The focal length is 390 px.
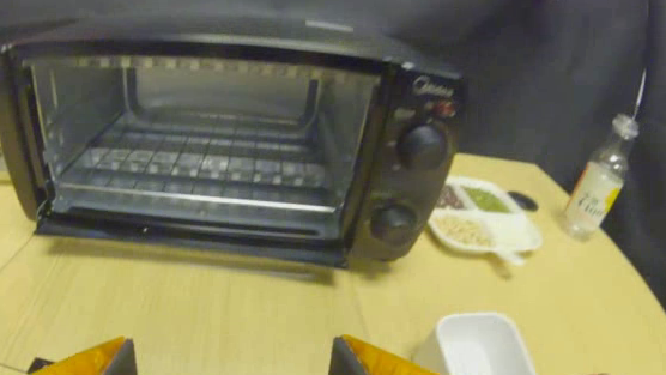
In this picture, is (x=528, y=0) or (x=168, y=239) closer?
(x=168, y=239)

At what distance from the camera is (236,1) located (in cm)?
52.5

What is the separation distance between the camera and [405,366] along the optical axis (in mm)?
120

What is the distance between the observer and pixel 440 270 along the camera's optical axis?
36.5cm

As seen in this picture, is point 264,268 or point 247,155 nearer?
point 264,268

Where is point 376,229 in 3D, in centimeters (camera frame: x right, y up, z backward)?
(3.5, -3.7, -29.7)

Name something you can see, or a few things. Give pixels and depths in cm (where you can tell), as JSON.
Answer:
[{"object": "bottle", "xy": [599, 180]}, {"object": "oven", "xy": [229, 141], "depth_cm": 41.4}]

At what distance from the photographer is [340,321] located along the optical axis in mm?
284

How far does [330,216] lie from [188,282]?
133 mm

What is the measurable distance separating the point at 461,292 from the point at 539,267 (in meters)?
0.14

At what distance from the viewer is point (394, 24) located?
59.2cm

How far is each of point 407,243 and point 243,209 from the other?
0.468ft

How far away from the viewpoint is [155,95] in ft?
1.46

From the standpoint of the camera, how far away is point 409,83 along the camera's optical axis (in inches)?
9.63

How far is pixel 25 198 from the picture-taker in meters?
0.25

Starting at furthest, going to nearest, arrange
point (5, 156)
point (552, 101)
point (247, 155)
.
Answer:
point (552, 101), point (247, 155), point (5, 156)

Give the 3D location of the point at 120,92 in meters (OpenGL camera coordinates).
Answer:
(-0.254, 0.138, -0.409)

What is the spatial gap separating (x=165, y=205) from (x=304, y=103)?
0.846ft
